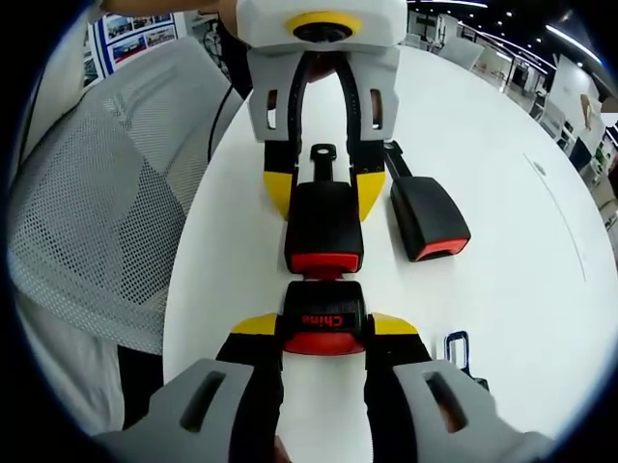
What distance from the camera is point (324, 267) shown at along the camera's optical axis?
0.436 feet

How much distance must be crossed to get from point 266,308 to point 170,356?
98mm

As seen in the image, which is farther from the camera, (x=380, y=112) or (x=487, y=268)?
(x=487, y=268)

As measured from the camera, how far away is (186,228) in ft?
0.58

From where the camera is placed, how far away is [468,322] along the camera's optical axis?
0.395 feet

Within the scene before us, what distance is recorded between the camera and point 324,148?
20.7cm

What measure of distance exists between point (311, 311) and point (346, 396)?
0.222ft

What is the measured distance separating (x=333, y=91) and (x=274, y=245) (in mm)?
319

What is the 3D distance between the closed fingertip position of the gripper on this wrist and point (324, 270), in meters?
0.04

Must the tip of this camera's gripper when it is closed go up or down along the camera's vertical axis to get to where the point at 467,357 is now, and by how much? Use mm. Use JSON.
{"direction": "down", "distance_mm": 34}

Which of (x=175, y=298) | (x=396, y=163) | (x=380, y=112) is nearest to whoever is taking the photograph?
(x=380, y=112)

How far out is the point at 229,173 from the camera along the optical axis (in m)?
0.22

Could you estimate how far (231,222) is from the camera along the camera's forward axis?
17.9cm

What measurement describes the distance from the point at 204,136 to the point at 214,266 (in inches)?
8.66

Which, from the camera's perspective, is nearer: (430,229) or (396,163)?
(430,229)

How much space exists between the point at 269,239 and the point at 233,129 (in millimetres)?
207

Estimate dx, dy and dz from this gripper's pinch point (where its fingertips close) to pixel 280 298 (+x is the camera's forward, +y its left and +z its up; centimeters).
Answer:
(1.6, 2.9, 1.4)

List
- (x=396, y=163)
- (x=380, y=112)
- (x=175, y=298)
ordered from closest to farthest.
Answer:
(x=380, y=112) < (x=175, y=298) < (x=396, y=163)

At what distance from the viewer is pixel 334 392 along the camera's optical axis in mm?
104

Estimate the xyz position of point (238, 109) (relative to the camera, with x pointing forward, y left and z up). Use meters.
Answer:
(0.313, 0.141, 0.228)

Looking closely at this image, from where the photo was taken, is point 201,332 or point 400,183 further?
point 400,183

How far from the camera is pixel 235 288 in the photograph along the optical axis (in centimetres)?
14.6

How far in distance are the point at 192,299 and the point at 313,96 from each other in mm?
349

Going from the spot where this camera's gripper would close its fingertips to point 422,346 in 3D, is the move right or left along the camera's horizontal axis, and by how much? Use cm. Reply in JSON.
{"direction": "right", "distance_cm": 4.3}

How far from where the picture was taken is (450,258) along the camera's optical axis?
0.15 metres

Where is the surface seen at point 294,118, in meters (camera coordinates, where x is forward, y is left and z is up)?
(0.116, 0.013, 0.073)

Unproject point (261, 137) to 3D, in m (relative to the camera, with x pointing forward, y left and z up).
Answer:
(0.121, 0.035, 0.062)
